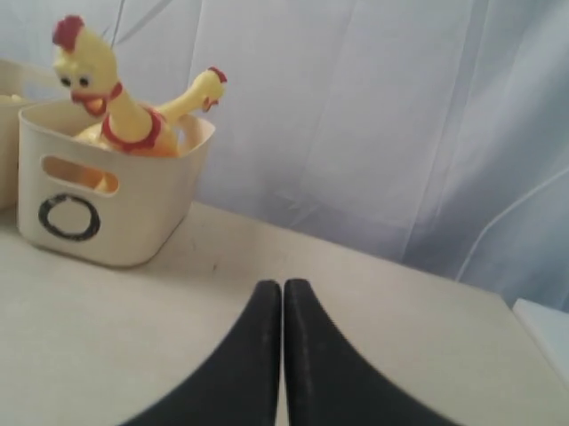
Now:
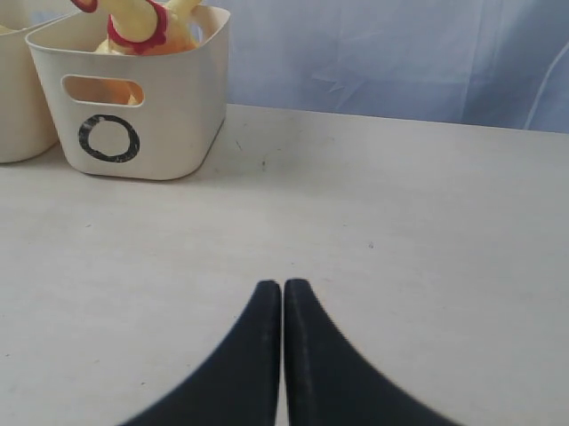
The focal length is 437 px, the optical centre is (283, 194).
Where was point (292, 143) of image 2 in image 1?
[245, 253]
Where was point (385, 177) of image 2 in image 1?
[325, 305]
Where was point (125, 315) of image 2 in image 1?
[38, 409]
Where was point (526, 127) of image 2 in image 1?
[457, 279]
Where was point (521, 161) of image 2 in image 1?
[448, 313]
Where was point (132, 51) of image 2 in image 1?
[119, 149]
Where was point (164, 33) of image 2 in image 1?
[155, 140]
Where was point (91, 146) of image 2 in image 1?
[48, 221]
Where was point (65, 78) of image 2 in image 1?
[46, 156]
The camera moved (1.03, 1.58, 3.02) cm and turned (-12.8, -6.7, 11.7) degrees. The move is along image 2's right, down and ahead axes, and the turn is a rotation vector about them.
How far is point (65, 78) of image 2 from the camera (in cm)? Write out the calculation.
Match in image 1: (46, 156)
Lens distortion: small
Without the rotation = (46, 156) rotated by (12.8, 6.7, -11.7) degrees = (90, 103)
Disparity in x = 90 - 65 = 25 px
Pixels from centre = 90 - 283 = -193 px
Depth = (focal length * move right - pixels from centre * move ahead) / disparity = (437 * 1.03 - (-193) * 3.02) / 25 = (450.11 - (-582.86)) / 25 = 1032.97 / 25 = 41.3 cm
